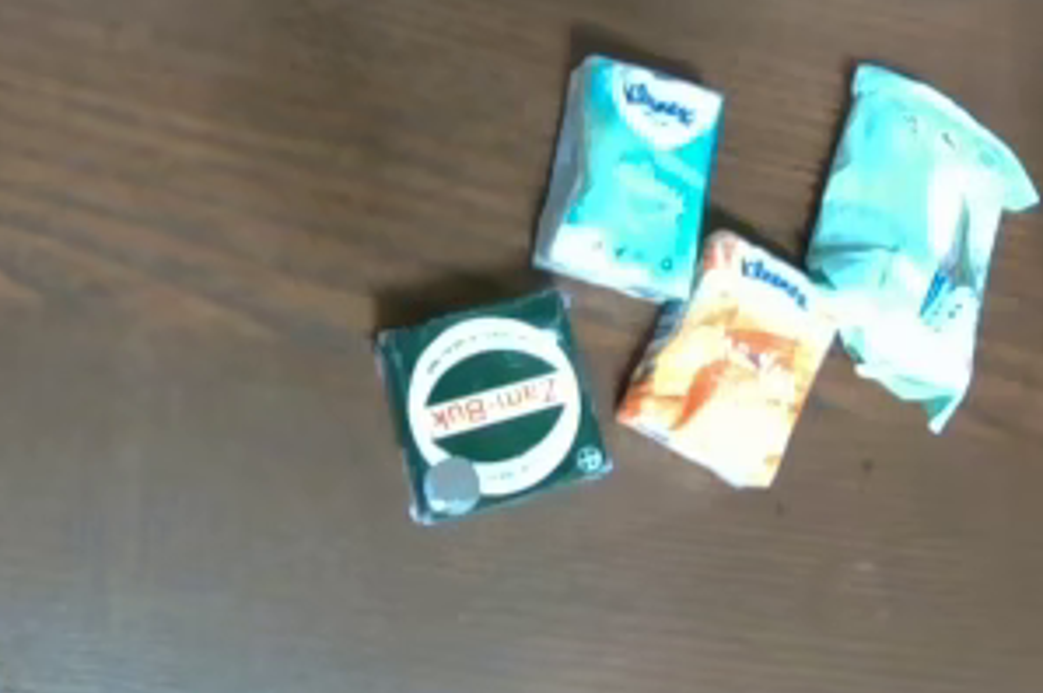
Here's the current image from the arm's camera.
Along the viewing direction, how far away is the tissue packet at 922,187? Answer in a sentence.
The camera sees the tissue packet at 922,187 at a depth of 399 millimeters.

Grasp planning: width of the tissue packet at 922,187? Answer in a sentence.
The width of the tissue packet at 922,187 is 60 millimeters.

